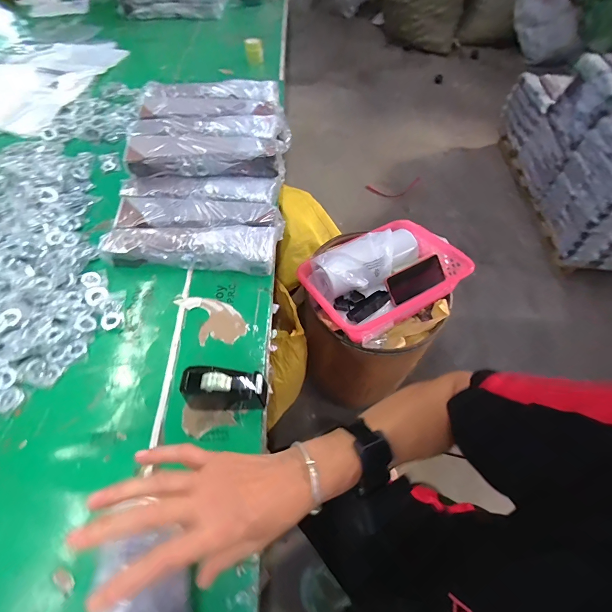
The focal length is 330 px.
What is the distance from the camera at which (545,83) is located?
1.36 metres

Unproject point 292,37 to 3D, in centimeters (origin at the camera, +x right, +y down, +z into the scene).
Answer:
(-9.8, -188.6, 232.0)

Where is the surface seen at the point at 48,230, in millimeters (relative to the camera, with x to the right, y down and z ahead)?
(-489, -143, 626)

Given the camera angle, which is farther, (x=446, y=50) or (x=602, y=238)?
(x=446, y=50)

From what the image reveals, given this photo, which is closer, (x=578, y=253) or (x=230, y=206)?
(x=230, y=206)

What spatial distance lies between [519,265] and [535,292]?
119mm

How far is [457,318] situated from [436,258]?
47.0 centimetres

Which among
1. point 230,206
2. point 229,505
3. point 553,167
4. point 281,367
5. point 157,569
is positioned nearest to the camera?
point 157,569

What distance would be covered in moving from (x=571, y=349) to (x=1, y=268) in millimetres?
1871

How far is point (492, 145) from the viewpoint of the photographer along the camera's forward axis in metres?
1.66

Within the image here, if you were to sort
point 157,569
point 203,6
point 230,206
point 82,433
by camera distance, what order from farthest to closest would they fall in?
point 203,6, point 230,206, point 82,433, point 157,569

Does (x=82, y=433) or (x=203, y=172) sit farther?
(x=203, y=172)

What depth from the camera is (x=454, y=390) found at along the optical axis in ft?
1.18

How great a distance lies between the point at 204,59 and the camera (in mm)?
996

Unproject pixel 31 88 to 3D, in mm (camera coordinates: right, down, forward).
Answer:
(-708, -562, 851)

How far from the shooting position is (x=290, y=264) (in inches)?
39.31

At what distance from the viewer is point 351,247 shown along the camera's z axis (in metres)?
0.78

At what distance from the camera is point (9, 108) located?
2.702 ft

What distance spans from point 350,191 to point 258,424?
73.36 inches

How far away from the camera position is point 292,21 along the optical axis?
7.417 ft

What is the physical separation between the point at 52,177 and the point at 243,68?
0.66 meters

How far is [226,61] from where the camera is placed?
1.00 m

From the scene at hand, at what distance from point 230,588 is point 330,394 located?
2.190ft
